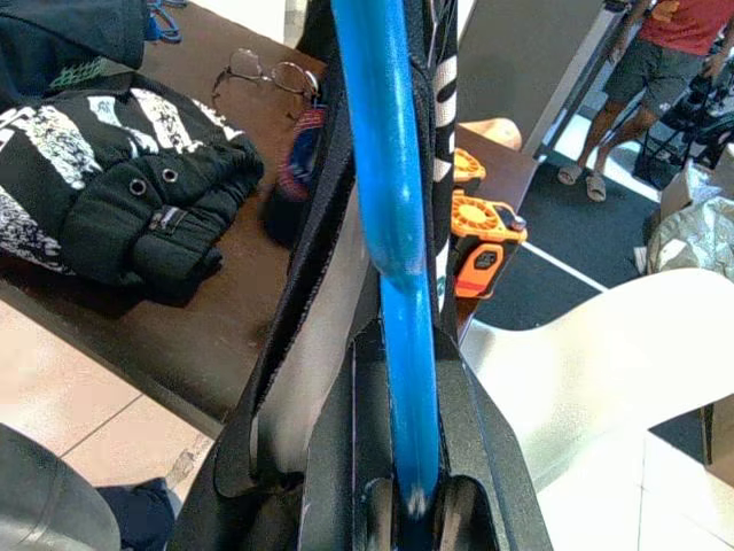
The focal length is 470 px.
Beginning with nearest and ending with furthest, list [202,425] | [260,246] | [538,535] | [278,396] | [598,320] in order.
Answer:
[538,535] < [278,396] < [202,425] < [260,246] < [598,320]

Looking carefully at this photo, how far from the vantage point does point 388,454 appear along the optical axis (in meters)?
0.068

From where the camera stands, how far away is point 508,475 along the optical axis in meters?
0.066

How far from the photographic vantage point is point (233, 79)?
686mm

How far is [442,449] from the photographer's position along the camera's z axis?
0.068 metres

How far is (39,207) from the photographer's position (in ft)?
1.098

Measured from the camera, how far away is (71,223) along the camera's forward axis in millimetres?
338

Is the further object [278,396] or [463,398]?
[278,396]

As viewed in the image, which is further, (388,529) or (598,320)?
(598,320)

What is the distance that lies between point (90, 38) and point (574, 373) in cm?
72.2

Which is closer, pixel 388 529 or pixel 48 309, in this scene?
pixel 388 529

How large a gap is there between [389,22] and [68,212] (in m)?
0.362

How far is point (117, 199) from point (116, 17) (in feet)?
0.829

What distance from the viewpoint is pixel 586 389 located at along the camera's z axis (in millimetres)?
610

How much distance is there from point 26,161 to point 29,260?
73 millimetres

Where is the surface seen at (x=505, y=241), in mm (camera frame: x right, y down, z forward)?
(133, -27, 445)

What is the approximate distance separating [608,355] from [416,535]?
650mm

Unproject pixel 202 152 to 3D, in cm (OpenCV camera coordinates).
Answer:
(-15.6, -11.2, 43.8)

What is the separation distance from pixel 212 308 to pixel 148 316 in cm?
4.8

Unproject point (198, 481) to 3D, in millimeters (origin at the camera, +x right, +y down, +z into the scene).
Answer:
(-40, 51, 111)

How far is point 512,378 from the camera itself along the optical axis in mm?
762

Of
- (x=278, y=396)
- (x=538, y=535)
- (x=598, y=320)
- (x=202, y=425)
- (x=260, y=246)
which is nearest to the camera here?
(x=538, y=535)

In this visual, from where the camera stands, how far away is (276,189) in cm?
50.7
